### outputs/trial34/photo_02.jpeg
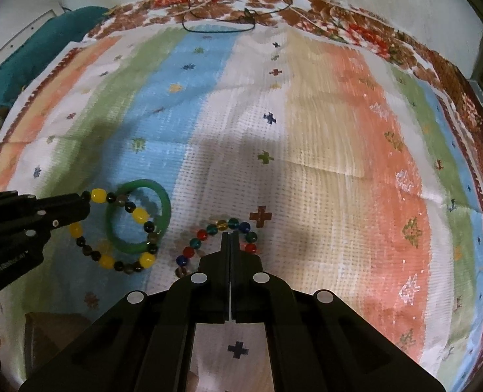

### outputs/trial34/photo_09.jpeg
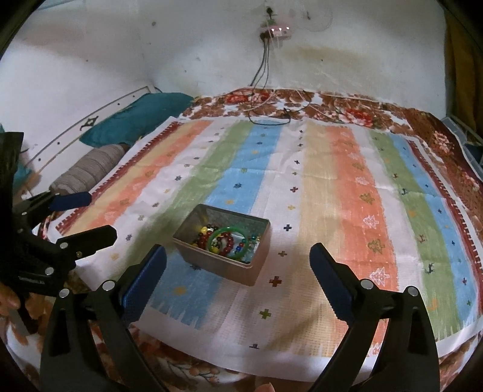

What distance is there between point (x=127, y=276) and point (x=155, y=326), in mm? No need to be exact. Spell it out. two hundred twenty-four millimetres
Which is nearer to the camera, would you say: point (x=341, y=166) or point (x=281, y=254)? point (x=281, y=254)
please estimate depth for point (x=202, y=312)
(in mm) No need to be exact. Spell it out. two hundred thirty-six millimetres
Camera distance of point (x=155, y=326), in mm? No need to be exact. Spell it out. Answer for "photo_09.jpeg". two hundred twelve millimetres
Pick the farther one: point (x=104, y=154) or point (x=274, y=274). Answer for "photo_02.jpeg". point (x=104, y=154)
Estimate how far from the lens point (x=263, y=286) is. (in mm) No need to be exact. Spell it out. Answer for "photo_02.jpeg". seventy-three millimetres
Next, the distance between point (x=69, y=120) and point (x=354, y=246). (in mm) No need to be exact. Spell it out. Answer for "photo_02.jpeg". four hundred thirty-two millimetres
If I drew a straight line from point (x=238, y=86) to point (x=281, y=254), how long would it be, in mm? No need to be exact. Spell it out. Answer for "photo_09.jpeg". one thousand fifty-eight millimetres
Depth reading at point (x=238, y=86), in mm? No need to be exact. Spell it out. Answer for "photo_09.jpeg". one thousand nine millimetres
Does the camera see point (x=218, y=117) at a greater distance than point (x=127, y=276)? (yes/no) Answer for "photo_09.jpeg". yes
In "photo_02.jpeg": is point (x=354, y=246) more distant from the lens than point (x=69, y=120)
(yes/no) no
